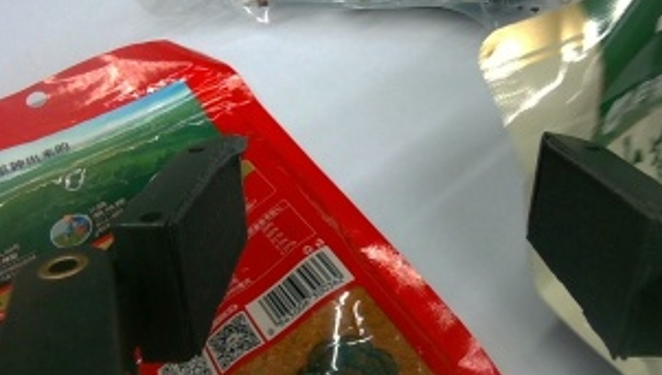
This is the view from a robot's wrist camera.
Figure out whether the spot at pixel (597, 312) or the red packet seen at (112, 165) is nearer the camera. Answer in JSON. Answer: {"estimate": "spot at pixel (597, 312)"}
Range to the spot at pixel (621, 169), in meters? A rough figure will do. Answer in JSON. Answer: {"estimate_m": 0.08}
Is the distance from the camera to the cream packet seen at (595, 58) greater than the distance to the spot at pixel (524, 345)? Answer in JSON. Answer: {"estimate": false}
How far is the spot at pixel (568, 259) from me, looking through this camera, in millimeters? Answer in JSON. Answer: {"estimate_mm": 90}
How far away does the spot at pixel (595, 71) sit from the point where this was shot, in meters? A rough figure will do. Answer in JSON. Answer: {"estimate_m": 0.12}
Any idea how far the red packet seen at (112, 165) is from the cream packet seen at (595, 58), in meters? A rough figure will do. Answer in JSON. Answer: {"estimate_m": 0.17}
